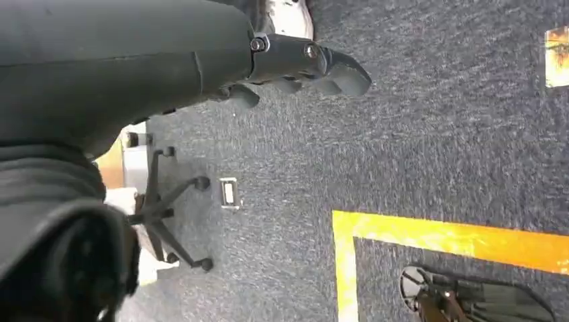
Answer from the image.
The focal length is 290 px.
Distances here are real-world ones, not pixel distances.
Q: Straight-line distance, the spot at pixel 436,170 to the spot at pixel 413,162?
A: 31 mm
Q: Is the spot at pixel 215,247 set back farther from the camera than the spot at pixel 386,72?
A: yes
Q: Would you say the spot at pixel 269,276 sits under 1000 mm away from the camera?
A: yes
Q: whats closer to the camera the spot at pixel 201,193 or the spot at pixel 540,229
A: the spot at pixel 540,229
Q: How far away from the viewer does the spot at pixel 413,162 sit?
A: 394 mm
